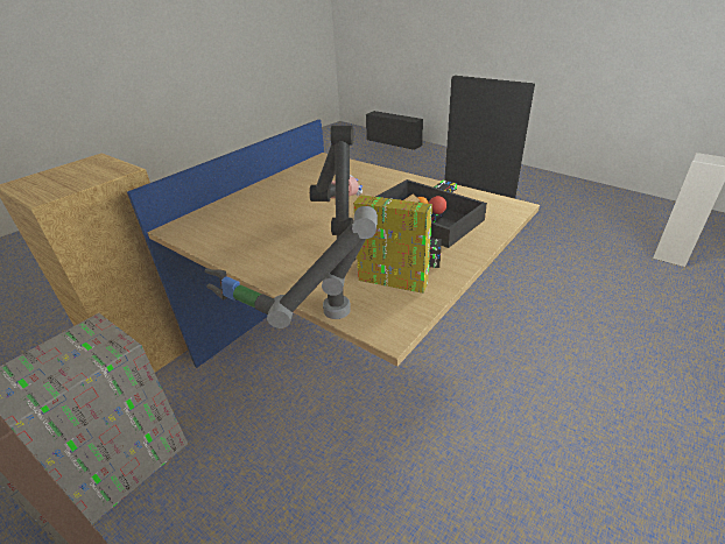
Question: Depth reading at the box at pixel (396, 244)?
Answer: About 4.2 feet

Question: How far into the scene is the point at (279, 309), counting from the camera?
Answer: About 3.7 feet

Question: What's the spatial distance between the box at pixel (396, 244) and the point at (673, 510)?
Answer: About 4.5 feet

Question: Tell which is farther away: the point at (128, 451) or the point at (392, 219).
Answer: The point at (128, 451)

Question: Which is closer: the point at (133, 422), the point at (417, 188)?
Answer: The point at (133, 422)

